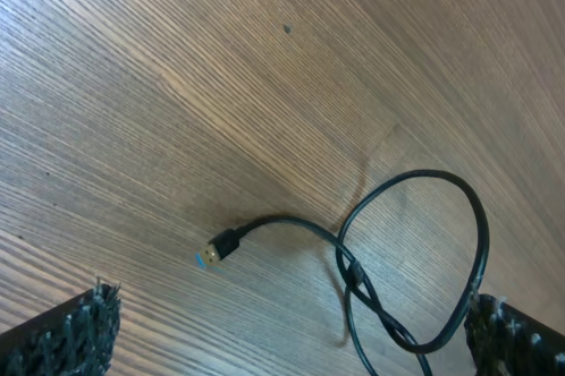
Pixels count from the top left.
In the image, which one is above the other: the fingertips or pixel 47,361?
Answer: In the image, the fingertips are above pixel 47,361.
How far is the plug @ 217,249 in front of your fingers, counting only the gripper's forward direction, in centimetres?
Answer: 14.2 centimetres ahead.
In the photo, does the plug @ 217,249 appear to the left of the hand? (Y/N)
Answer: Y
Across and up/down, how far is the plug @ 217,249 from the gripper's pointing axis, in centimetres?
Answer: It's 5.7 centimetres to the left and 8.8 centimetres down.
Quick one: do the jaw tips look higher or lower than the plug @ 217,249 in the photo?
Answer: In the photo, the jaw tips appear lower than the plug @ 217,249.
